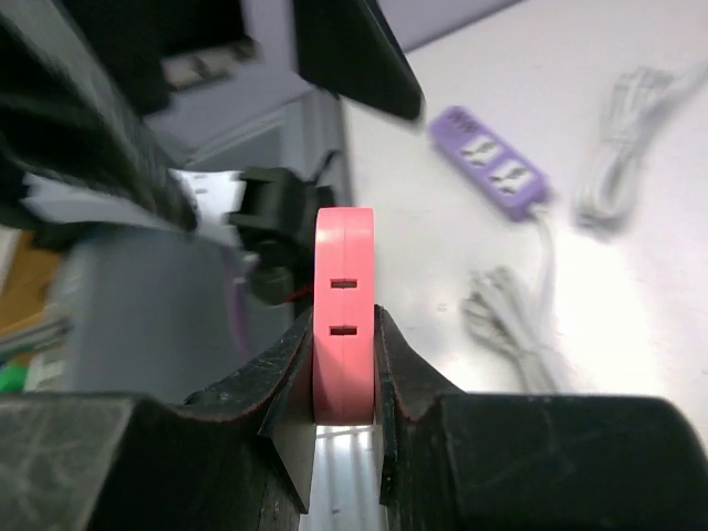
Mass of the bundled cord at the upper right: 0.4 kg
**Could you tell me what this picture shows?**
A dark gripper holds a pink object with two small slots, above a pale surface where a purple power strip and some bundled white cords are lying.

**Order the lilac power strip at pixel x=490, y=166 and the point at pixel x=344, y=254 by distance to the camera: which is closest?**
The point at pixel x=344, y=254 is in front.

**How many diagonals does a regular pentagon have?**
A regular pentagon has five diagonals.

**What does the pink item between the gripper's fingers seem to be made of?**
Probably plastic.

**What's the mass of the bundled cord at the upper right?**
Its mass is given as 0.4 kg.

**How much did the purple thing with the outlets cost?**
I can't tell its price from a photo.

